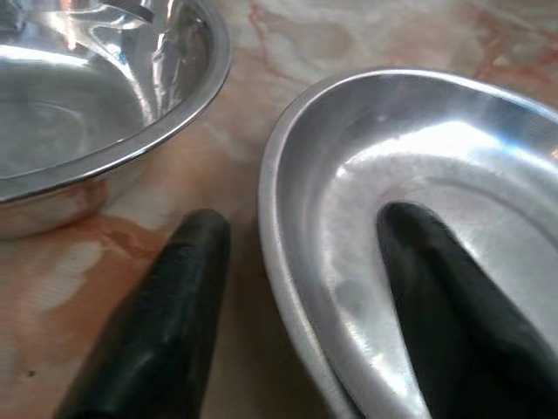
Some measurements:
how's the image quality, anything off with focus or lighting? It's a bit soft and blurry, especially on the gripper fingers, with bright reflections on the metal.
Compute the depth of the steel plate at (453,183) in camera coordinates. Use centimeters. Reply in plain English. The steel plate at (453,183) is at a depth of 16.8 cm.
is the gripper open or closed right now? It's open, with a clear gap between the two fingers.
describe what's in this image Two black gripper fingers straddle the rim of a shiny metal dish, with a metal bowl to the left, on a marbled orange-brown and cream surface.
